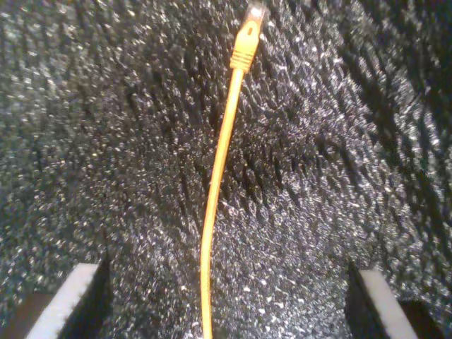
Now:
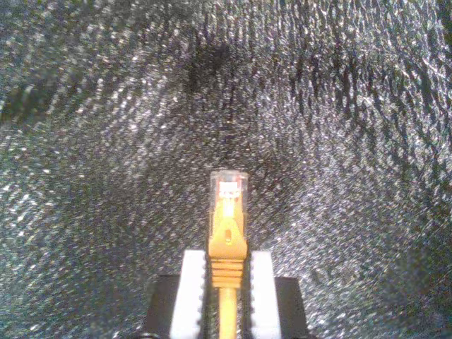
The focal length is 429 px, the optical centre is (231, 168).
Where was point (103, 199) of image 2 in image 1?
out of view
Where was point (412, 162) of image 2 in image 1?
[354, 258]
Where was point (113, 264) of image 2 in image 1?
out of view
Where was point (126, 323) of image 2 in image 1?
out of view
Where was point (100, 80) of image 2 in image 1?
out of view
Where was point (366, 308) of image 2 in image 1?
out of view
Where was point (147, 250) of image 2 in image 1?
out of view
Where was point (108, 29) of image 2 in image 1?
out of view
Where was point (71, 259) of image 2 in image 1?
out of view
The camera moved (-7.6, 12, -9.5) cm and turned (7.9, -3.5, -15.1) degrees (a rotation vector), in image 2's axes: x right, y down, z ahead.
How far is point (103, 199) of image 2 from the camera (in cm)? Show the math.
Same point in image 1: out of view, so can't triangulate
Depth ≈ 35.9 cm
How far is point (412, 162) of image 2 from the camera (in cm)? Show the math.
Same point in image 1: (354, 258)
Lens distortion: small
Without the rotation = (354, 258) rotated by (-7.9, 3.5, 15.1) degrees = (351, 359)
Parallax in y = 359 - 162 = 197 px
Pixels from centre = 359 - 168 = 191 px
Depth = (focal length × move down - pixels from centre × move ahead) / parallax = (429 × 12 - 191 × (-9.5)) / 197 = (5148 - (-1814.5)) / 197 = 6962.5 / 197 = 35.3 cm
